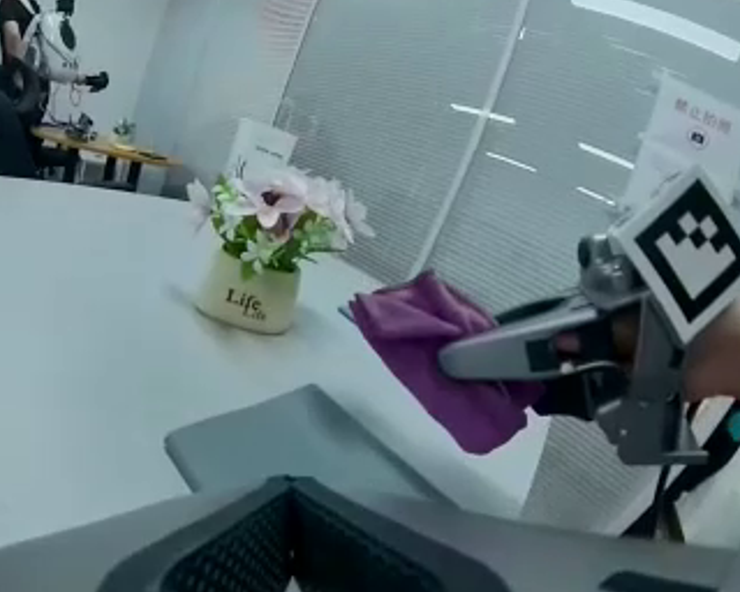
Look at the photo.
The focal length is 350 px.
Checking: how far is the spot at (472, 463) from my camera right now? (in centimetres) Digits only.
33.6

Depth-wise, which is further back, the spot at (200, 382) or the spot at (424, 38)?
spot at (424, 38)

I need to know if the spot at (431, 144) is closer than 300 centimeters to the camera.
yep

How far is the spot at (91, 486) from the spot at (424, 38)? (in centimetres) Digits only.
172.7

